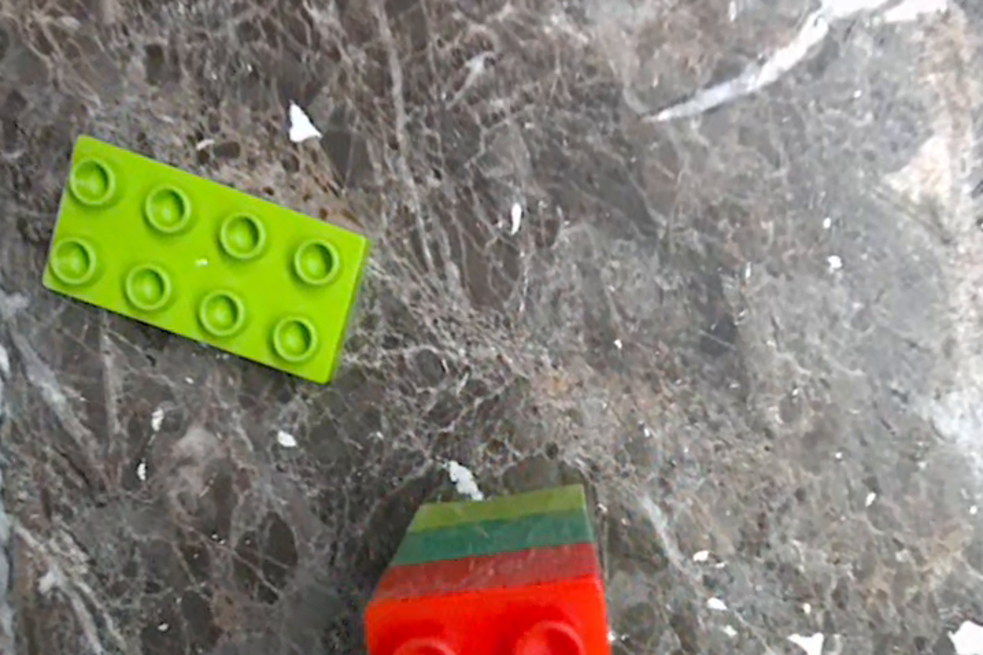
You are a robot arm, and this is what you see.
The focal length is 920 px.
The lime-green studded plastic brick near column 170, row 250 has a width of 3.2 centimetres.
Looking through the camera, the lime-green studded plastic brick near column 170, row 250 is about 19.8 centimetres away.
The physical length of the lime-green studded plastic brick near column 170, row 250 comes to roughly 6.4 centimetres.
